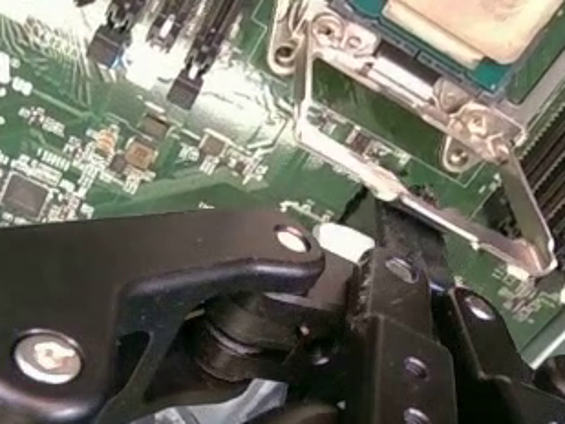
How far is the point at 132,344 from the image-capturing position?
94 millimetres

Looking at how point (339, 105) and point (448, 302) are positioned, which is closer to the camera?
point (448, 302)

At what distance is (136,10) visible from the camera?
0.18 m

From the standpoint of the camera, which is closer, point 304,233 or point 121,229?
point 121,229

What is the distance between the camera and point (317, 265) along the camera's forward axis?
117 mm

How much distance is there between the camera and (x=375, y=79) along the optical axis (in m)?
0.19

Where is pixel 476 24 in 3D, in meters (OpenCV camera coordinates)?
(0.047, -0.046, 0.177)

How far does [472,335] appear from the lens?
0.12 metres

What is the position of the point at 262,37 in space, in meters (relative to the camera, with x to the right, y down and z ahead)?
(-0.005, -0.044, 0.189)

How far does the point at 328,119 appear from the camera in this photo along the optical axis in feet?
0.65

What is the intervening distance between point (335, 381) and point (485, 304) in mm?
47

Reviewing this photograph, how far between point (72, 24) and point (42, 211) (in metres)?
0.06

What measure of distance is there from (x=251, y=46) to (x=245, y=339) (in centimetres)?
10.3

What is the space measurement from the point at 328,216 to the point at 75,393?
151 millimetres

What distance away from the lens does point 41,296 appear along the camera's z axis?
3.08 inches

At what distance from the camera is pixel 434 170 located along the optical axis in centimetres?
20.6

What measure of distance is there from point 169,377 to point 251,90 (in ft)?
0.36

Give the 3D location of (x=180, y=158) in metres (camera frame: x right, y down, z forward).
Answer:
(-0.028, -0.015, 0.207)

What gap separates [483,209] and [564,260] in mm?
27

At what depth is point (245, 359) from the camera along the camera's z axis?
4.24 inches

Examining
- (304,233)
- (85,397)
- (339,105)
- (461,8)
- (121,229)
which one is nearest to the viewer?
(85,397)

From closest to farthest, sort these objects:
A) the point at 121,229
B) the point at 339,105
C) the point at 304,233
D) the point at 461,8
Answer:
the point at 121,229
the point at 304,233
the point at 461,8
the point at 339,105

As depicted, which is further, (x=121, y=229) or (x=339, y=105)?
(x=339, y=105)
